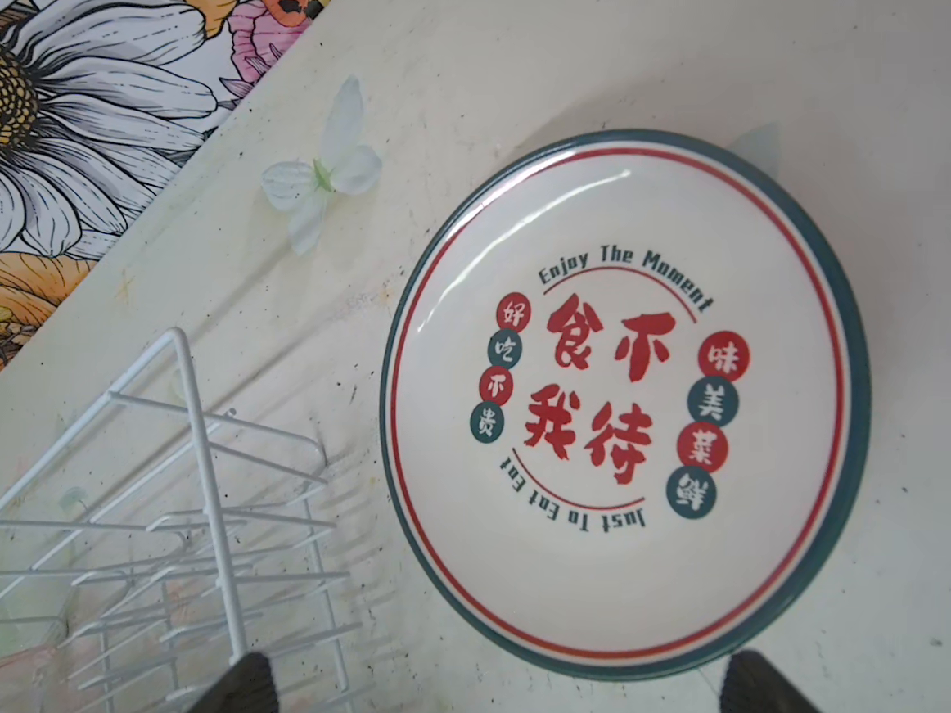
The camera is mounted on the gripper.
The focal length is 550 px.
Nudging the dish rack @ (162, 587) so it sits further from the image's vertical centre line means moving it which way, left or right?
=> left
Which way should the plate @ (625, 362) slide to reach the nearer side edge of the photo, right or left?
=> right
